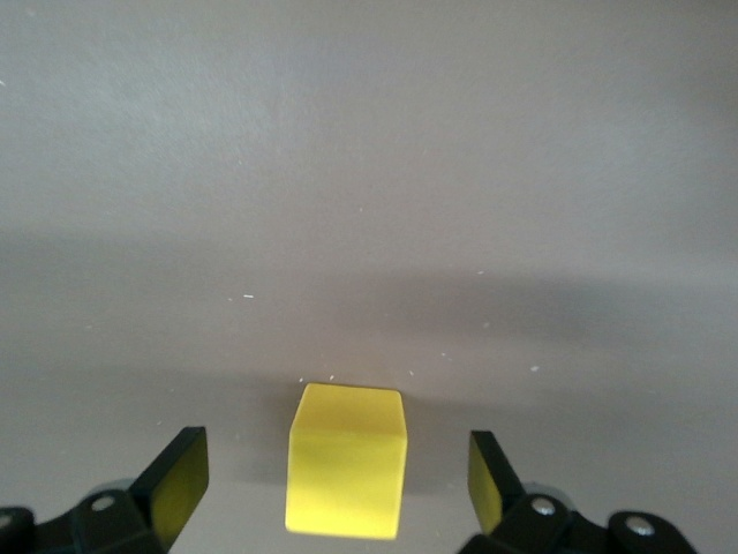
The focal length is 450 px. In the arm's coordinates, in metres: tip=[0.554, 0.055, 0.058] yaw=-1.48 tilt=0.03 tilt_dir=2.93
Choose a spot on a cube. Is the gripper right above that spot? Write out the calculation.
Cube: pixel (347, 476)
Spot straight below the gripper: (350, 377)
Gap right in the picture ≈ 0.001 m
Gap up in the picture ≈ -0.026 m
Picture right, in the arm's axes = (cos(yaw), sin(yaw)) = (cos(-1.48), sin(-1.48)) = (0.091, -0.996)
Picture up, in the arm's axes = (-sin(yaw), cos(yaw)) = (0.996, 0.091)
Move = gap right × picture right + gap up × picture up = 0.001 × (0.091, -0.996) + (-0.026) × (0.996, 0.091) = (-0.026, -0.003) m
Target = tip + move = (0.554, 0.055) + (-0.026, -0.003) = (0.528, 0.052) m
Length of the move = √((-0.026)² + (-0.003)²) = 0.026 m
Lined up (within 0.02 m)? 0.026 ≥ 0.02, so no
